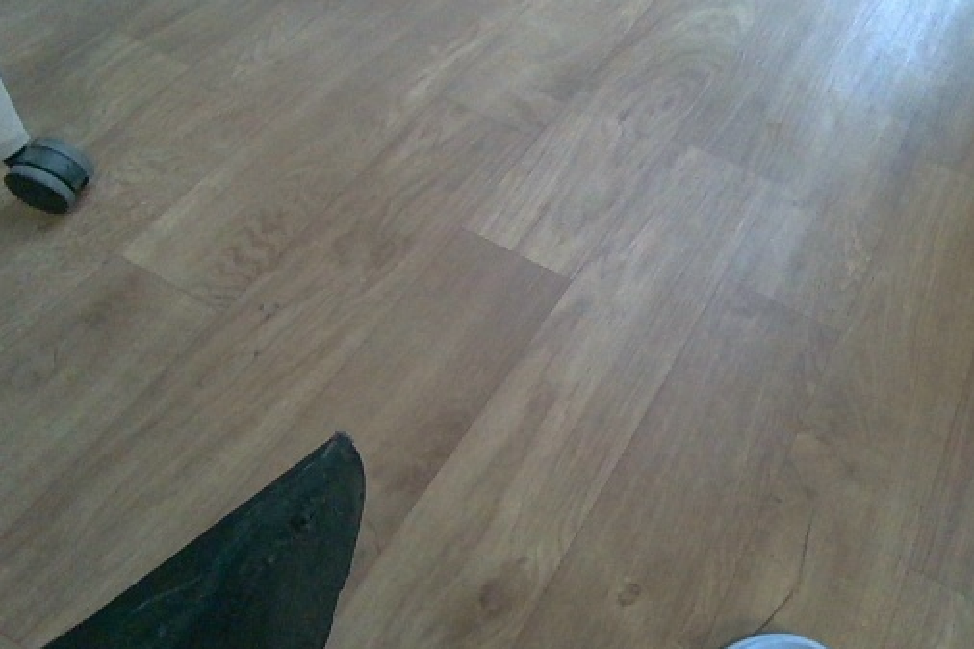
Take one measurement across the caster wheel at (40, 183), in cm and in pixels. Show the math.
Actual span ≈ 5.9 cm
Edge pixels: (28, 205), (64, 143)
Span in the image = √((64 − 28)² + (205 − 143)²) = 72 px
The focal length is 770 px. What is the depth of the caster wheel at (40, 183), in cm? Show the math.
Depth = focal length × actual span / span in the image = 770 × 5.9 / 72 = 63.1 cm
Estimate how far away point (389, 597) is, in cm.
50.9
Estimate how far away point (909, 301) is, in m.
0.669
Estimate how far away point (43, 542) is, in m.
0.508
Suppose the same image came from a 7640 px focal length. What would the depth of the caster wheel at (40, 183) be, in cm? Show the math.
Depth = focal length × actual span / span in the image = 7640 × 5.9 / 72 = 626.1 cm
